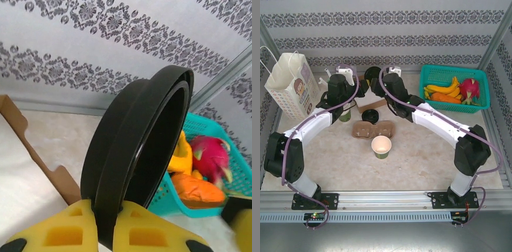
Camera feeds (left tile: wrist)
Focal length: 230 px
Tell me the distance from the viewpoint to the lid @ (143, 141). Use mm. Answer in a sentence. It's about 75 millimeters away.
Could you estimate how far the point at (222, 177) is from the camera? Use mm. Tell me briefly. Roughly 583 millimeters from the viewpoint.
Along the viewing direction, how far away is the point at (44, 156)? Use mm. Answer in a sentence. Its depth is about 391 millimeters.
